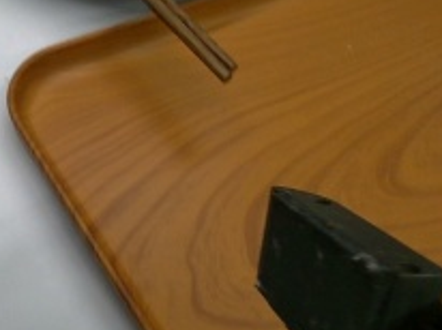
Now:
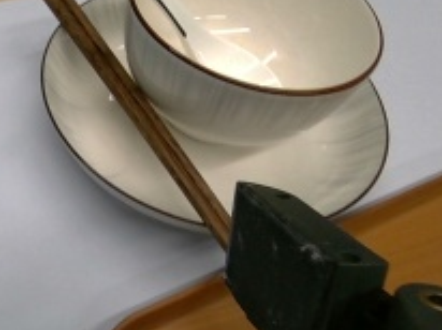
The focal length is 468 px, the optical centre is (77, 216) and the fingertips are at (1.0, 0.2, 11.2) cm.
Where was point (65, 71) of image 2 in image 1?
out of view
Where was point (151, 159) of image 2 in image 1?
out of view
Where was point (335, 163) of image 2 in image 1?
out of view
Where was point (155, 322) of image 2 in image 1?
[67, 64]
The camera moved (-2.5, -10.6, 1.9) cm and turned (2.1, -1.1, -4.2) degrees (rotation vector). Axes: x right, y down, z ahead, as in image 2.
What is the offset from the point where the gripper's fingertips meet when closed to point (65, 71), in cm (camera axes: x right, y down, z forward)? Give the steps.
Match in image 1: out of view, so can't triangulate
Depth ≈ 25.2 cm
Right of the camera = (x − centre x) × depth ÷ focal length = (65 − 77) × 25.2 ÷ 468 = -0.6 cm
Down from the camera = (y − centre y) × depth ÷ focal length = (71 − 216) × 25.2 ÷ 468 = -7.8 cm
From the fingertips = (right, down, depth) − fingertips = (-0.6, -7.8, 25.2) − (1.0, 0.2, 11.2) = (-1.6, -8.0, 14.0) cm
Between the fingers? no
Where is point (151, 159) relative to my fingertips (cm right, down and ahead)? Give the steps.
Match in image 1: out of view, so can't triangulate
Depth ≈ 23.9 cm
Right of the camera = (x − centre x) × depth ÷ focal length = (151 − 77) × 23.9 ÷ 468 = 3.8 cm
Down from the camera = (y − centre y) × depth ÷ focal length = (159 − 216) × 23.9 ÷ 468 = -2.9 cm
From the fingertips = (right, down, depth) − fingertips = (3.8, -2.9, 23.9) − (1.0, 0.2, 11.2) = (2.8, -3.1, 12.7) cm
Between the fingers? no
